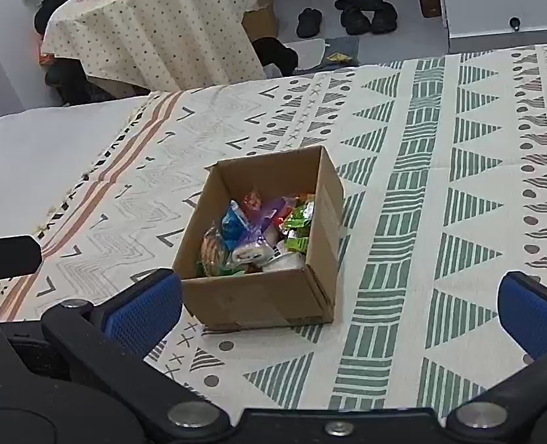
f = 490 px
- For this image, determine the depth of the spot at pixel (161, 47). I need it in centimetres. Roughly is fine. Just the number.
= 118
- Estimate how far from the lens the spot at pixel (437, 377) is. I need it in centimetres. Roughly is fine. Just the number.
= 43
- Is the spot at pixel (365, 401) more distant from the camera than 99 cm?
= Nope.
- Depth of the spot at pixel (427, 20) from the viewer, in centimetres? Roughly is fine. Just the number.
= 200
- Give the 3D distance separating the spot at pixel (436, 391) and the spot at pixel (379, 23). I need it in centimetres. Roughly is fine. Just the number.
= 194
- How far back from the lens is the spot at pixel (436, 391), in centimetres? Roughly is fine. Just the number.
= 42
